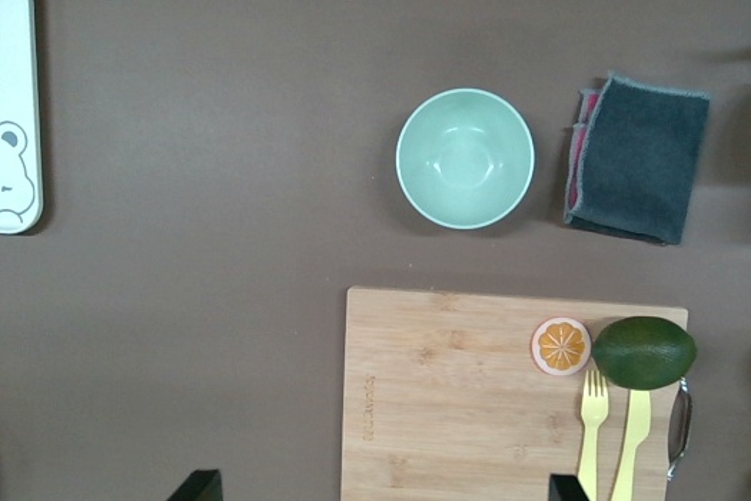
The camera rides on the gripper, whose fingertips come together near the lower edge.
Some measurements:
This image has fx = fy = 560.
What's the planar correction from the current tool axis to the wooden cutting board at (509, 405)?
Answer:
0.096 meters to the right, 0.102 meters down
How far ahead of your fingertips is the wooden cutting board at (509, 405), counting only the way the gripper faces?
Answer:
0.372 meters
